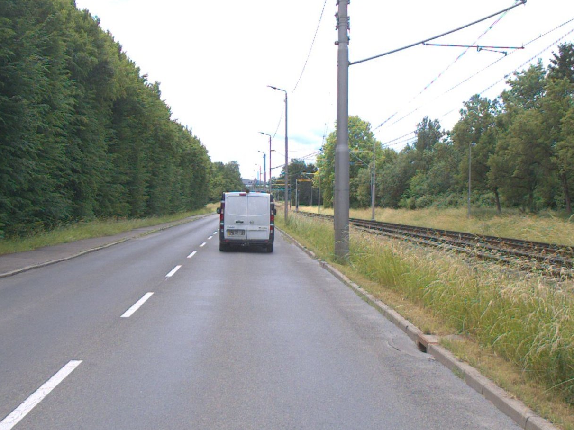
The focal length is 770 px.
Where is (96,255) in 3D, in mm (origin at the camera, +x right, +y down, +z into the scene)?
(-6232, 1264, 24989)

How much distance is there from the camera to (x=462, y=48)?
22.0m

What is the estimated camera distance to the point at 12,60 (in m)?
26.2

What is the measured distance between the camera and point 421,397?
6.43m

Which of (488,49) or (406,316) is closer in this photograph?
(406,316)

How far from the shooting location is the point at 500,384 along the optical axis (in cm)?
655

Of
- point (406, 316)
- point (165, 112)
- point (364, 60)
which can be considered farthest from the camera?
point (165, 112)

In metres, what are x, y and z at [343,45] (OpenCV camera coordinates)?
(1.61, -4.62, 21.79)

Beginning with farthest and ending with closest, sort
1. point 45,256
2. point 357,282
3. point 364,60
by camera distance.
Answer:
point 45,256 → point 364,60 → point 357,282

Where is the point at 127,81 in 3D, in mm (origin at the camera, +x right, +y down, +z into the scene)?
(-9733, -7734, 46268)

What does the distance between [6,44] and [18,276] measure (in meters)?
11.4

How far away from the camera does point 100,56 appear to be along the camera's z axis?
42.7m

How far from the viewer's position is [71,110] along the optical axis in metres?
33.3

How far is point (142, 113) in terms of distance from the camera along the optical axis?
2102 inches

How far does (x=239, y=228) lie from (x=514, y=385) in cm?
1872

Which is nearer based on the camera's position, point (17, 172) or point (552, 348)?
point (552, 348)

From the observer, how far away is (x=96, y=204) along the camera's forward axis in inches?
1778

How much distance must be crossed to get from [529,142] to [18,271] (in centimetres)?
4216

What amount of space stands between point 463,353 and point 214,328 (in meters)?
3.44

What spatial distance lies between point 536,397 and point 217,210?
22980mm

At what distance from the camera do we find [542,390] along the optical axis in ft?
20.4

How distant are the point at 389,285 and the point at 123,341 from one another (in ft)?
22.0

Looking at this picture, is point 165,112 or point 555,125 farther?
point 165,112
